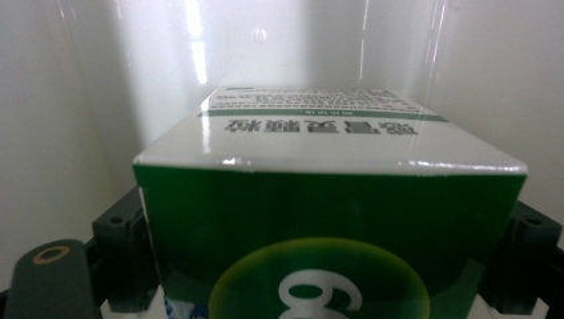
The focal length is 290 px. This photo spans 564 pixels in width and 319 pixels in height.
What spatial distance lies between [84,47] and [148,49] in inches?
1.04

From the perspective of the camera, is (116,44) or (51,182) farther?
(51,182)

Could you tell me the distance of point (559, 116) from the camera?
0.144 metres

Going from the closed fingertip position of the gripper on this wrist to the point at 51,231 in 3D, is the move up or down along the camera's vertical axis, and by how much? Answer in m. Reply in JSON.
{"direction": "down", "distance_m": 0.033}

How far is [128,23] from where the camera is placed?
0.394 ft

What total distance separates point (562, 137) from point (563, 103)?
0.019m

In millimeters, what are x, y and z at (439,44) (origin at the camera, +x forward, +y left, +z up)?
(129, -71, 52)

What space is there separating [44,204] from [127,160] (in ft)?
0.166

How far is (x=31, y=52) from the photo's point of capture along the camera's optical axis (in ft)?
0.395

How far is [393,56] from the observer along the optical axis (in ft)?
0.428

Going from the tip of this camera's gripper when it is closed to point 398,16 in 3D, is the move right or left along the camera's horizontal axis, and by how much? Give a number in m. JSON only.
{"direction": "right", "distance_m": 0.042}

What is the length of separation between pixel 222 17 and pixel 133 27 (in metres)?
0.038

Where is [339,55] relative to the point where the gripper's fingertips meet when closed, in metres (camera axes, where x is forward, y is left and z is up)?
(0.017, -0.017, 0.053)

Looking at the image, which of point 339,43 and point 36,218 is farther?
point 36,218

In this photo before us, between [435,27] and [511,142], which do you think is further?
[511,142]

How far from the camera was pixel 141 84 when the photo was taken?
0.130 metres

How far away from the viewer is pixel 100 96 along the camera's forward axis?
0.131 metres

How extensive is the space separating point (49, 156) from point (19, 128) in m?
0.017

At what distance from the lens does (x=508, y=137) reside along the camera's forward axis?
0.148 meters

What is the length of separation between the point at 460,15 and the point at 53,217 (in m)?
0.221

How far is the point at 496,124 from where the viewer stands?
0.474 ft

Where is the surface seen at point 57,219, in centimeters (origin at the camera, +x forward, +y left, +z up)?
(15.2, 11.9, -3.2)

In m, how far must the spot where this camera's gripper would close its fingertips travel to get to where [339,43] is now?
0.062

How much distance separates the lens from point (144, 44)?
0.124 meters

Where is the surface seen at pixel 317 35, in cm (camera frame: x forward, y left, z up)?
(12.6, -1.6, 5.4)
